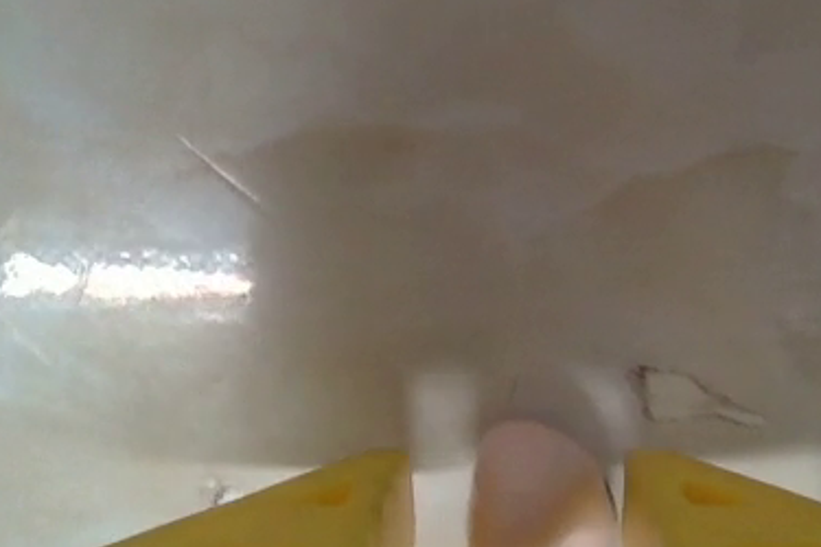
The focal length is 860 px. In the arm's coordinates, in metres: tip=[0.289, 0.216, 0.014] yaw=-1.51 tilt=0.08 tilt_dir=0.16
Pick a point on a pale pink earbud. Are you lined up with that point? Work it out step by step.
Pale pink earbud: at (526, 497)
Where the gripper would land: (520, 492)
Error right in the image ≈ 0.000 m
Error up in the image ≈ 0.001 m
Image right, in the arm's axes = (cos(yaw), sin(yaw)) = (cos(-1.51), sin(-1.51)) = (0.061, -0.998)
Image up, in the arm's axes = (-sin(yaw), cos(yaw)) = (0.998, 0.061)
Move = error right × image right + error up × image up = 0.000 × (0.061, -0.998) + 0.001 × (0.998, 0.061) = (0.001, 0.000) m
Goal = tip + move = (0.289, 0.216) + (0.001, 0.000) = (0.290, 0.216) m
Length of the move = √(0.001² + 0.000²) = 0.001 m
Lined up (within 0.02 m)? 0.001 < 0.02, so yes
